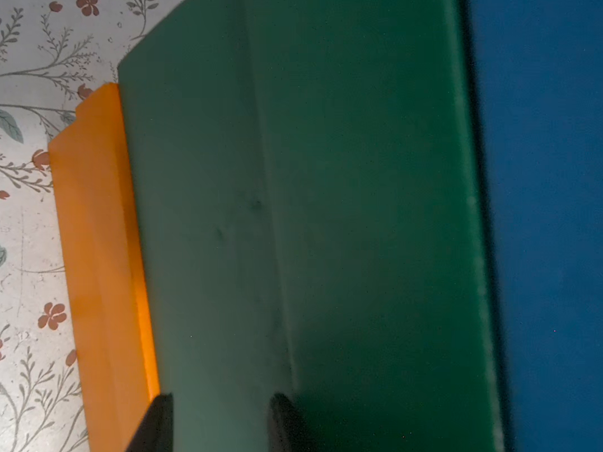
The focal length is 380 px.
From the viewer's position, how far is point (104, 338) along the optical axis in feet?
0.567

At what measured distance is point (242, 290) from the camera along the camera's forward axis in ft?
0.329

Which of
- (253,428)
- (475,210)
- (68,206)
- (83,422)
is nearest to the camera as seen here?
(475,210)

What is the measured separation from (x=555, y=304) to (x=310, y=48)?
5.4 cm

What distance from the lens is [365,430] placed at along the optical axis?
3.09 inches

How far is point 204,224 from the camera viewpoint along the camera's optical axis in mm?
108

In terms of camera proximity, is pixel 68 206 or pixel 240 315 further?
pixel 68 206

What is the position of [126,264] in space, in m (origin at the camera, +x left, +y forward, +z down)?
(0.068, 0.137, 0.014)

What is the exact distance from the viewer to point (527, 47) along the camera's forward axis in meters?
0.057

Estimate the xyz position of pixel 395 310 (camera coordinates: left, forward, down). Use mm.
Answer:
(-15, 71, 13)

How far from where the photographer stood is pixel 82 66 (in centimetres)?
22.6

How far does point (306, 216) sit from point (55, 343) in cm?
21.7

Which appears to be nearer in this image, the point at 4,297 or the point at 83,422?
the point at 4,297

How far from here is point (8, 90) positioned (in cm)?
19.2

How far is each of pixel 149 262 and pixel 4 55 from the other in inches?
6.84

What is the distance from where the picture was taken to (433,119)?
0.203 ft

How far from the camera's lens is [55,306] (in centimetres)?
21.4

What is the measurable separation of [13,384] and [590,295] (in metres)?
0.260

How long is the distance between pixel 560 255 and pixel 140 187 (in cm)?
11.9

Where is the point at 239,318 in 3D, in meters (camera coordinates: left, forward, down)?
(0.017, 0.103, 0.023)

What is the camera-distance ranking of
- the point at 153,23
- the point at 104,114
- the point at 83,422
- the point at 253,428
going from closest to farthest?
the point at 253,428 < the point at 104,114 < the point at 83,422 < the point at 153,23
